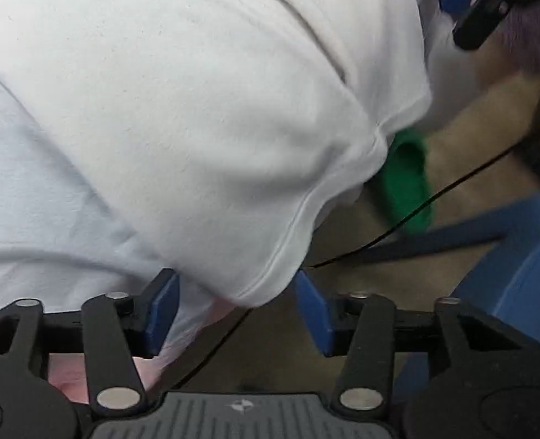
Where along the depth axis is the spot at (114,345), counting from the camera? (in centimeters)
7.9

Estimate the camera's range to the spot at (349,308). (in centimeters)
11.1

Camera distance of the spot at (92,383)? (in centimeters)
6.5

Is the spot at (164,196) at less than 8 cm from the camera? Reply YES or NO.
NO.

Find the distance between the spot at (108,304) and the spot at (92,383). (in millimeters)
35

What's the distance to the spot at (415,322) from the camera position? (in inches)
3.8

